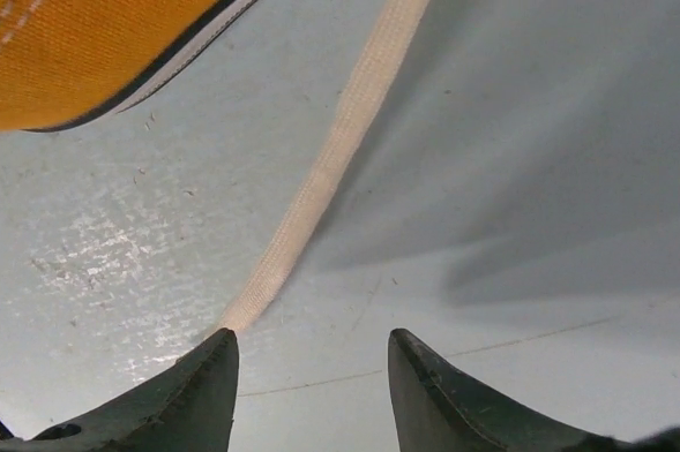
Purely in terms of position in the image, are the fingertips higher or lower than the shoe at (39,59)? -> lower
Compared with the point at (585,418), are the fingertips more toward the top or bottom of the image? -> top
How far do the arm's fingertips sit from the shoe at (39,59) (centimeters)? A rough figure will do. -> 10
